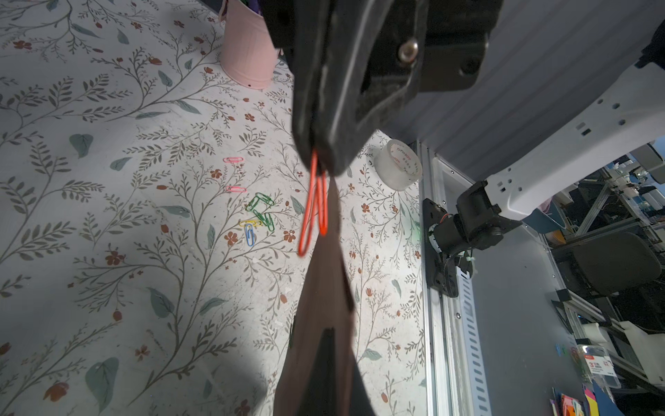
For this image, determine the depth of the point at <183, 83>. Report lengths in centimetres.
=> Maybe 36.2 centimetres.
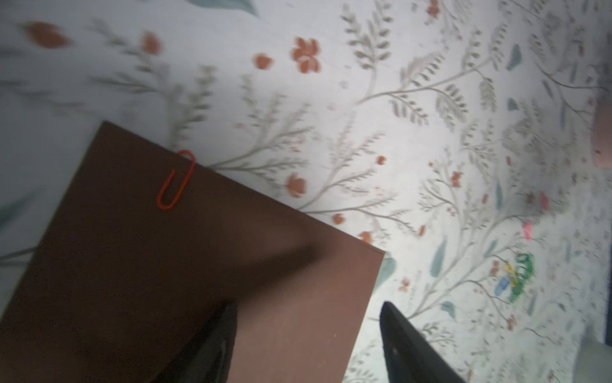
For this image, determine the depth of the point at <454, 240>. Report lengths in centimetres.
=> Maybe 17.3 centimetres.
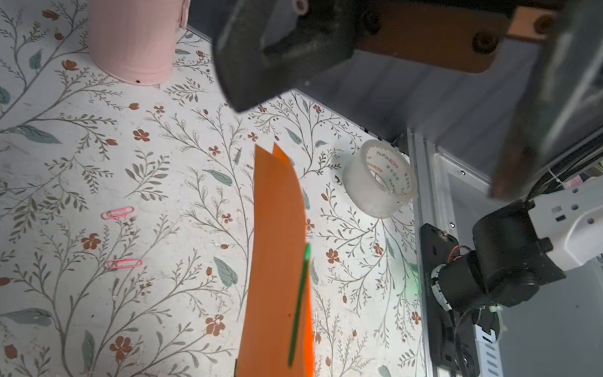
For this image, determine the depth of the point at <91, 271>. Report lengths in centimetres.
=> Maybe 27.1 centimetres.
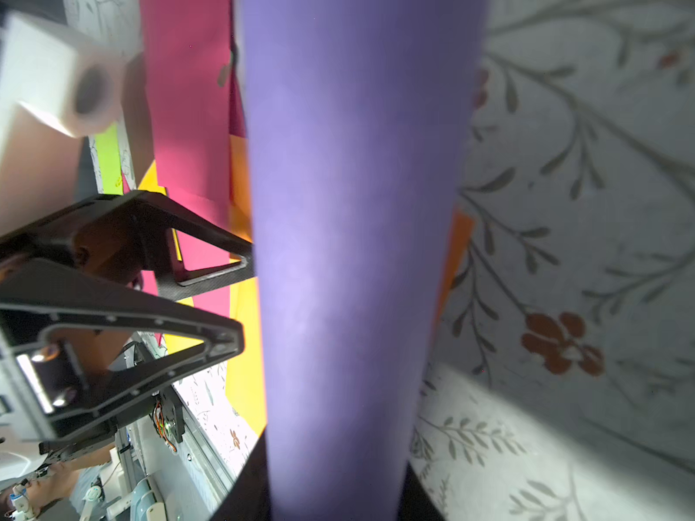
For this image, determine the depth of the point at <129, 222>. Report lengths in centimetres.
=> Maybe 16.2 centimetres.
